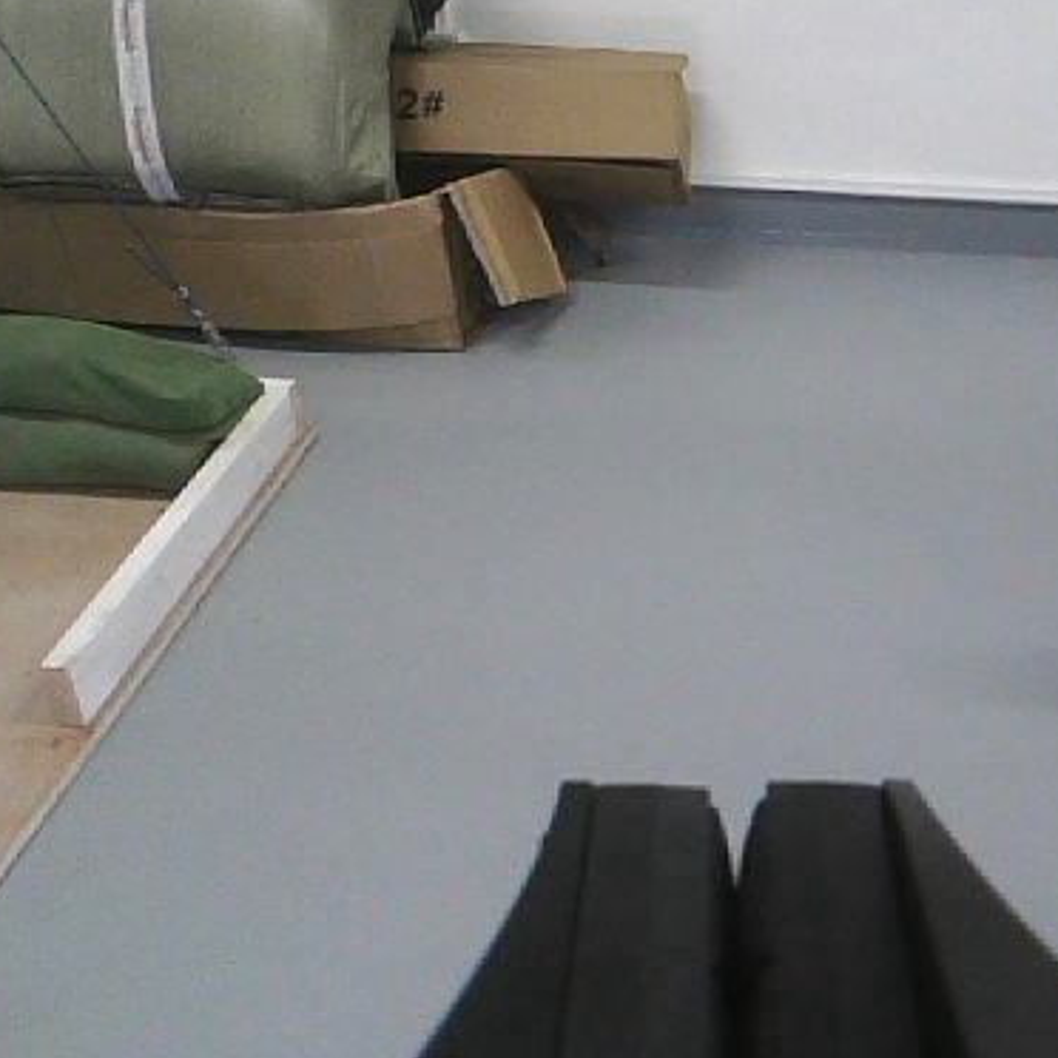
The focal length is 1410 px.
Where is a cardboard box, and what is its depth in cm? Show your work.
Pixel: (595, 123)
Edges: (537, 193), (545, 46)
Size in pixels = √((545 − 537)² + (193 − 46)²) = 147 px
Real size ≈ 25.9 cm
Depth = focal length × real size / size in pixels = 1410 × 25.9 / 147 = 248.4 cm
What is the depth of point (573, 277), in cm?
263.9
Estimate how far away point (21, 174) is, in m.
2.167
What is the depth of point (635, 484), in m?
1.986
